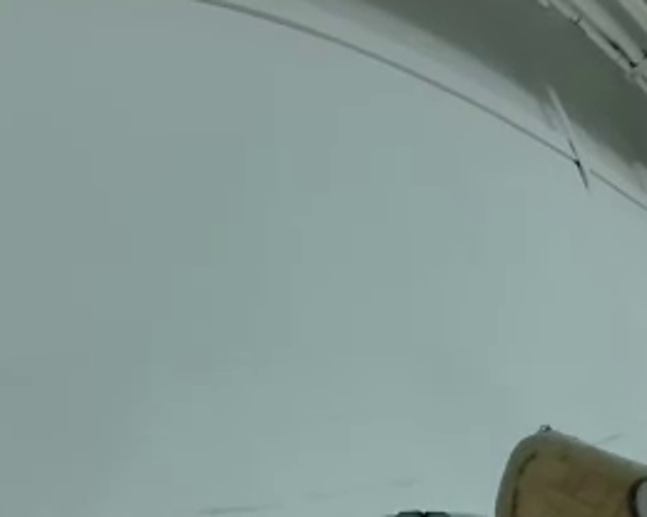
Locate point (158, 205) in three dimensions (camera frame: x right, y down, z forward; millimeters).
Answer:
(-252, -85, 584)

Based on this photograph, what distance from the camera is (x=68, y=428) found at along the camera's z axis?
396 mm

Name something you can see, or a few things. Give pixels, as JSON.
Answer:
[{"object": "case", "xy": [573, 488]}]

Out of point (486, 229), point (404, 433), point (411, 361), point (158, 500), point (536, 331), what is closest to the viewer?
point (158, 500)

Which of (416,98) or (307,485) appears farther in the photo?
(416,98)

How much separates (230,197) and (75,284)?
0.868 ft

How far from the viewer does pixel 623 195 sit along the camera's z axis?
4.584 feet

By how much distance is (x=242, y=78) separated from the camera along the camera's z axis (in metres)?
0.786

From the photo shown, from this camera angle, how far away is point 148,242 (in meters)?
0.550

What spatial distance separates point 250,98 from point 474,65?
96.3 cm

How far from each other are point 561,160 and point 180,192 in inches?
50.17

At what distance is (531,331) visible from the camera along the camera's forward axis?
0.739m

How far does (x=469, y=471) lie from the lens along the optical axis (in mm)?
528

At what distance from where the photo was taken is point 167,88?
2.313ft

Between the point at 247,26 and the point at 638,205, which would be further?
the point at 638,205

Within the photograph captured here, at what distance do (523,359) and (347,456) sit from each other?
0.452 metres

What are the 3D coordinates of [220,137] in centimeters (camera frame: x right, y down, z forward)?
(-18.5, -21.6, 68.8)

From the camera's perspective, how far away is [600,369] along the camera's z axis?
2.555ft
